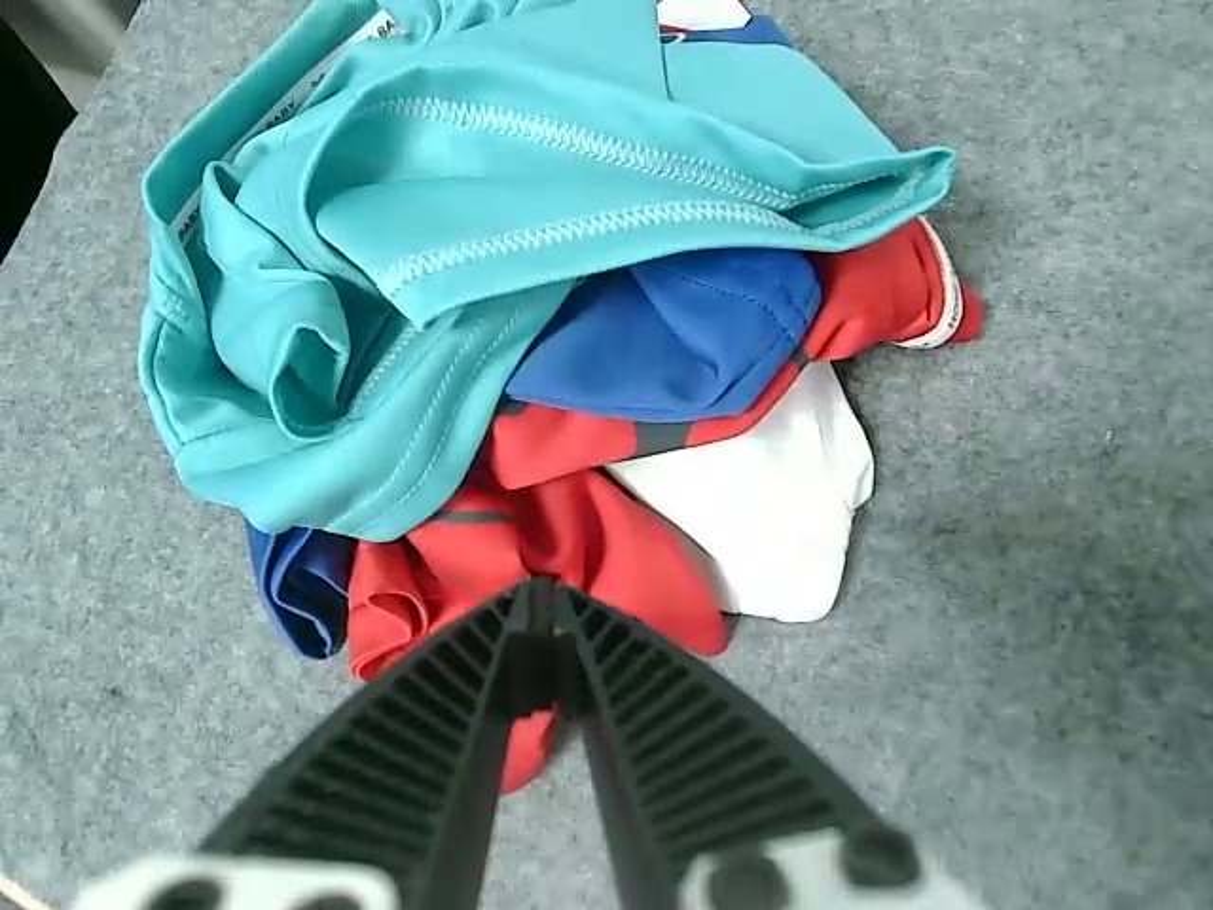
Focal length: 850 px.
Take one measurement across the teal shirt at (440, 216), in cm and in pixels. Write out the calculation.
Physical size ≈ 19.1 cm
Opposite edges: (148, 399), (721, 43)
Size in pixels = √((721 - 148)² + (399 - 43)²) = 675 px
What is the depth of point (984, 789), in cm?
24.9
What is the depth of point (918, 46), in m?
0.309
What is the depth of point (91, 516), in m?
0.346
